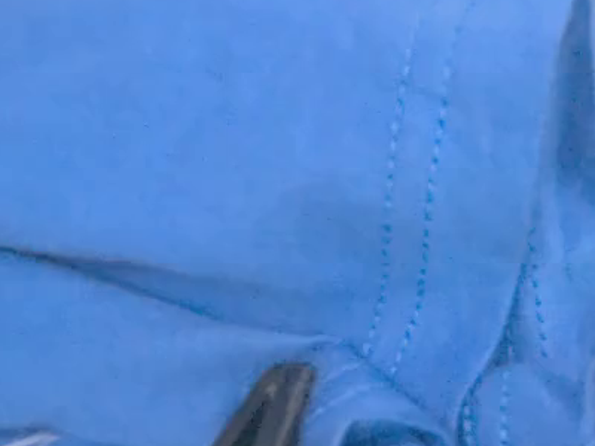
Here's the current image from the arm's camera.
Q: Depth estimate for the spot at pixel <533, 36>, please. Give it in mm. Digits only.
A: 92
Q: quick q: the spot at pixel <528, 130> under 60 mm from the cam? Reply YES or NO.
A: NO
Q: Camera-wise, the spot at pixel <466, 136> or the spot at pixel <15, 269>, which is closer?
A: spot at pixel <466, 136>
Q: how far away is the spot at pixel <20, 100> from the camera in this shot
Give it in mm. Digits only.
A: 117
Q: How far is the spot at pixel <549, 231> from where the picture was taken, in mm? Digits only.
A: 93
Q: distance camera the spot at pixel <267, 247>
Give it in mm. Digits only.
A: 101
